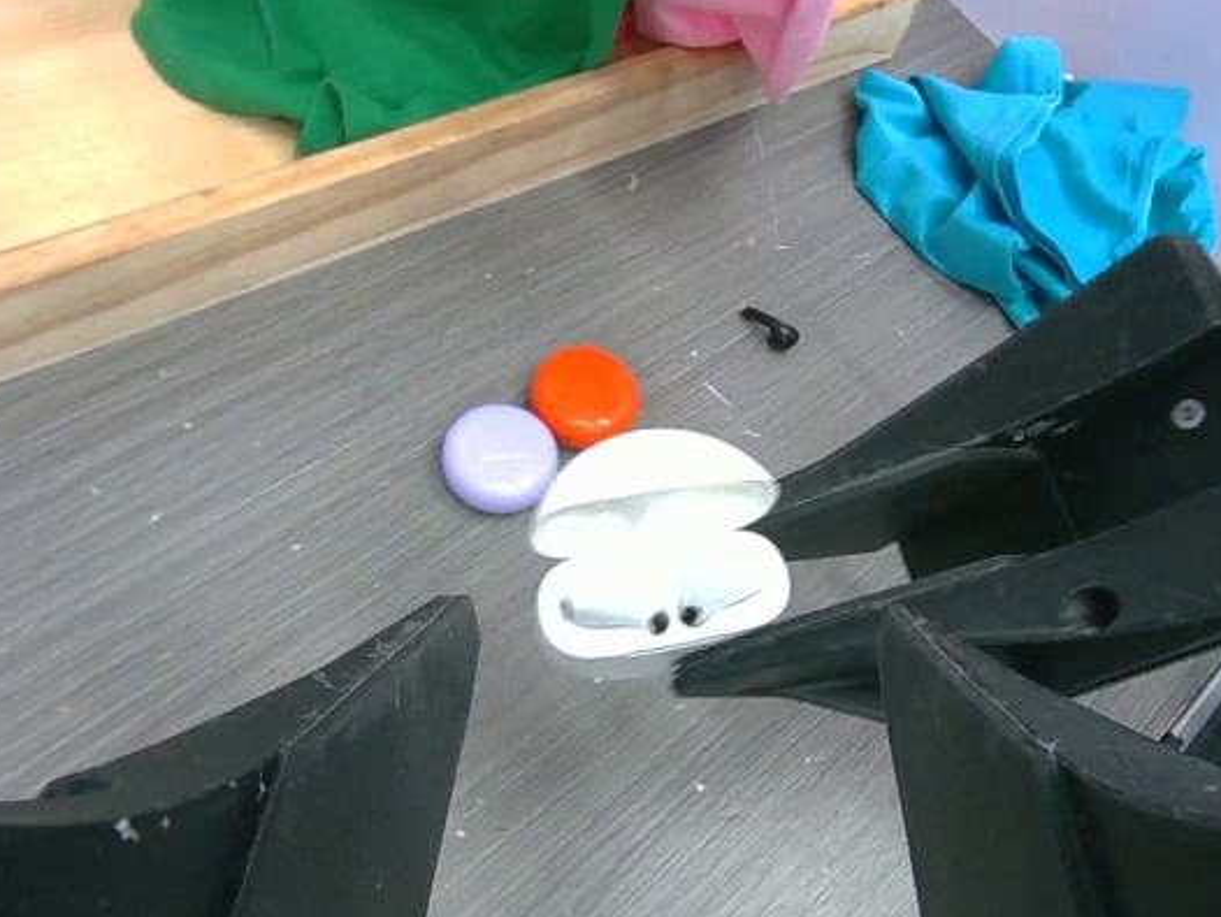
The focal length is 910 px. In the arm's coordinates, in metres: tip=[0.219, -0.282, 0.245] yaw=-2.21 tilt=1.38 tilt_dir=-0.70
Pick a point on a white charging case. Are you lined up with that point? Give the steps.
White charging case: pixel (644, 518)
Where the gripper would land if lowered vertically: (645, 659)
Offset right in the picture ≈ -0.004 m
Offset up in the picture ≈ 0.023 m
Picture right, in the arm's axes = (cos(yaw), sin(yaw)) = (cos(-2.21), sin(-2.21)) = (-0.597, -0.803)
Picture up, in the arm's axes = (-sin(yaw), cos(yaw)) = (0.803, -0.597)
Move = offset right × picture right + offset up × picture up = -0.004 × (-0.597, -0.803) + 0.023 × (0.803, -0.597) = (0.021, -0.011) m
Goal = tip + move = (0.219, -0.282) + (0.021, -0.011) = (0.240, -0.293) m
Distance to move = √(0.021² + (-0.011)²) = 0.024 m
Lined up (within 0.02 m)? 0.024 ≥ 0.02, so no
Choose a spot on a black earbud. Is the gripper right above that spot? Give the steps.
Black earbud: pixel (783, 337)
Where the gripper would land if lowered vertically: (645, 659)
Offset right in the picture ≈ 0.110 m
Offset up in the picture ≈ 0.245 m
Picture right, in the arm's axes = (cos(yaw), sin(yaw)) = (cos(-2.21), sin(-2.21)) = (-0.597, -0.803)
Picture up, in the arm's axes = (-sin(yaw), cos(yaw)) = (0.803, -0.597)
Move = offset right × picture right + offset up × picture up = 0.110 × (-0.597, -0.803) + 0.245 × (0.803, -0.597) = (0.131, -0.235) m
Goal = tip + move = (0.219, -0.282) + (0.131, -0.235) = (0.350, -0.517) m
Distance to move = √(0.131² + (-0.235)²) = 0.269 m
Lined up (within 0.02 m)? 0.269 ≥ 0.02, so no
